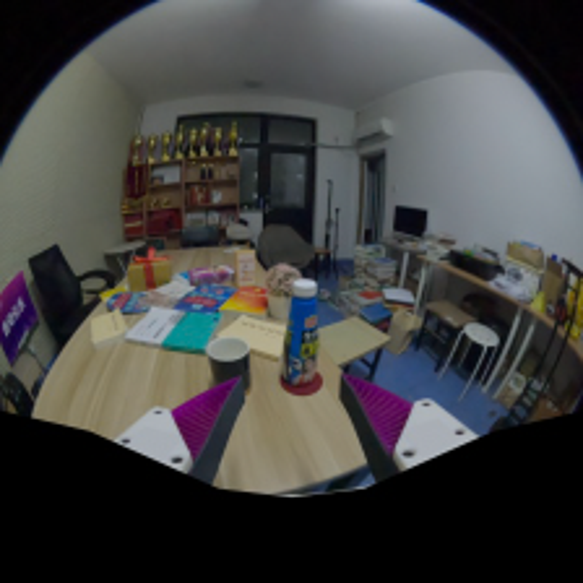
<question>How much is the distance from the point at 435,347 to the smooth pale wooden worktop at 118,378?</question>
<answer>2.40m</answer>
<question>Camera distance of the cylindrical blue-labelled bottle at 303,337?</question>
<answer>0.42m</answer>
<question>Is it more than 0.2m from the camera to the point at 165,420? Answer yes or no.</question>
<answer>no</answer>
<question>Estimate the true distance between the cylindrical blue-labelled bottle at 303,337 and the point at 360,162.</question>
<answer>4.08m</answer>
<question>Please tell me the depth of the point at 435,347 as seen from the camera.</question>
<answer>1.89m</answer>
